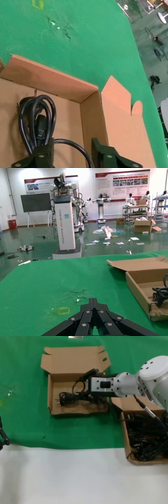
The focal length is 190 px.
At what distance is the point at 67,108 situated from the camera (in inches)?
13.92

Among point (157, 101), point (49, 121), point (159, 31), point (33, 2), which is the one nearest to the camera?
point (49, 121)

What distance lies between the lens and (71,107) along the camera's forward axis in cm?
36.2

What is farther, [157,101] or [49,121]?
[157,101]

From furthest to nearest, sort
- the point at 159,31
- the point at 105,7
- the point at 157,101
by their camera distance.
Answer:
the point at 159,31, the point at 157,101, the point at 105,7

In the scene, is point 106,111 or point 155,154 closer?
point 106,111

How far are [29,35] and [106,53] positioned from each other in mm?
255

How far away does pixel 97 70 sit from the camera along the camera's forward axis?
480mm

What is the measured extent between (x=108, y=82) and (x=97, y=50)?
17.0cm

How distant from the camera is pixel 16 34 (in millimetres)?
342

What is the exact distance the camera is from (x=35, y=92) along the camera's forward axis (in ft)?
1.026

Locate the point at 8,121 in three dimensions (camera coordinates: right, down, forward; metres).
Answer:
(-0.108, 0.054, 0.261)

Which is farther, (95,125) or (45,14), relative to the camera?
(45,14)

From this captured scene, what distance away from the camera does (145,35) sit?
11.731 feet

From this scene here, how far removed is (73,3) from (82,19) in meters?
0.059

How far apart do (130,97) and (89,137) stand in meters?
0.195

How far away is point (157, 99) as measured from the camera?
2659mm

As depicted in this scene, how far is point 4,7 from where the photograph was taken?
0.347 m

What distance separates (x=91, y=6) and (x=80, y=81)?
1.281ft

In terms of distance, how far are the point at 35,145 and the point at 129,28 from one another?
660 millimetres

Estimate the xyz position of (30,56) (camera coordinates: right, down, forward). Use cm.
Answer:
(-10.1, -5.1, 34.4)

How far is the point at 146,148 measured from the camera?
473 mm

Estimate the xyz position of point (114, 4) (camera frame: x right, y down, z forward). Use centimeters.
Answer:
(12.5, -33.0, 78.2)
